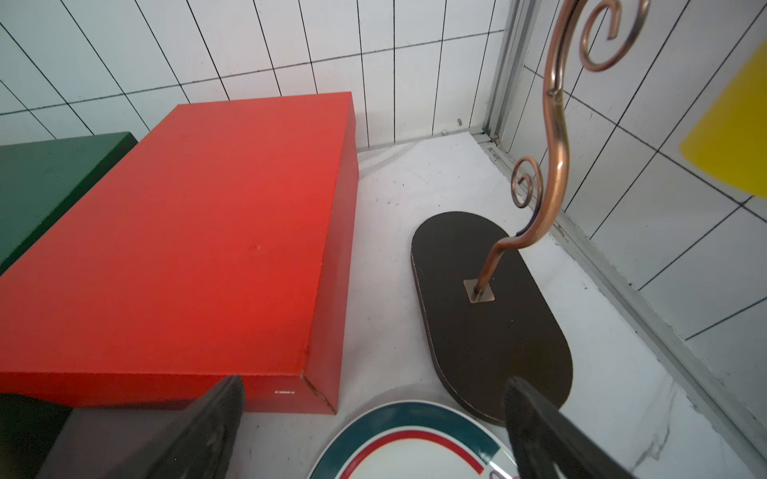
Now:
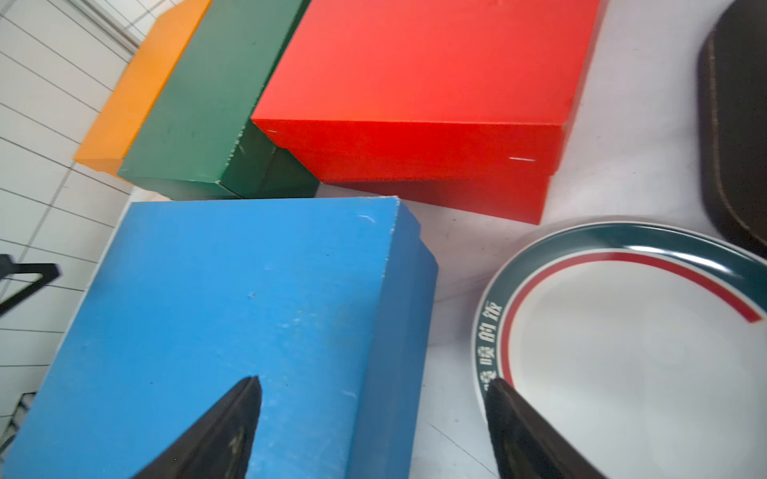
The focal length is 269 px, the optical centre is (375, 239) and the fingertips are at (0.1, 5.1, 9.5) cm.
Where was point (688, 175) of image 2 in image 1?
[424, 345]
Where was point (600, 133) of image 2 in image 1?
[369, 315]
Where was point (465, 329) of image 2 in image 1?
out of view
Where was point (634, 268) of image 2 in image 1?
[410, 444]
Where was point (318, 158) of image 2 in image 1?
[64, 395]
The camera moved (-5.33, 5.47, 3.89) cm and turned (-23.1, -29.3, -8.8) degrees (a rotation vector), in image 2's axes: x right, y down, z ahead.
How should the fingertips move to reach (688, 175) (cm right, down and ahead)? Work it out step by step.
In image 1: (424, 345)
Lens distortion: small
Corrected for the turn = (424, 345) rotated by (23.1, 29.3, 8.8) degrees = (573, 259)
Parallax in x = 573 - 688 = -115 px
Pixels from centre = 573 - 375 = 198 px
Depth = (focal length · move right - pixels from centre · move ahead) / parallax = (269 · (-5.33) - 198 · 3.89) / (-115) = (-1433.77 - 770.22) / (-115) = -2203.99 / (-115) = 19.2 cm
Right of the camera ≈ 22.5 cm
Down from the camera ≈ -4.3 cm
From the fingertips = (right, down, depth) - fingertips = (22.5, -4.3, 19.2) - (0.1, 5.1, 9.5) = (22.4, -9.4, 9.7) cm
Between the fingers? no
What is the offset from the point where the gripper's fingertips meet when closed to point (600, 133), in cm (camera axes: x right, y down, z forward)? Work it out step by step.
In image 1: (369, 315)
Lens distortion: small
Corrected for the turn = (369, 315) rotated by (23.1, 29.3, 8.8) degrees = (513, 214)
Parallax in x = 513 - 600 = -87 px
Pixels from centre = 513 - 375 = 138 px
Depth = (focal length · move right - pixels from centre · move ahead) / parallax = (269 · (-5.33) - 138 · 3.89) / (-87) = (-1433.77 - 536.82) / (-87) = -1970.59 / (-87) = 22.7 cm
Right of the camera ≈ 19.1 cm
Down from the camera ≈ -8.3 cm
From the fingertips = (right, down, depth) - fingertips = (19.1, -8.3, 22.7) - (0.1, 5.1, 9.5) = (19.0, -13.4, 13.2) cm
Between the fingers? no
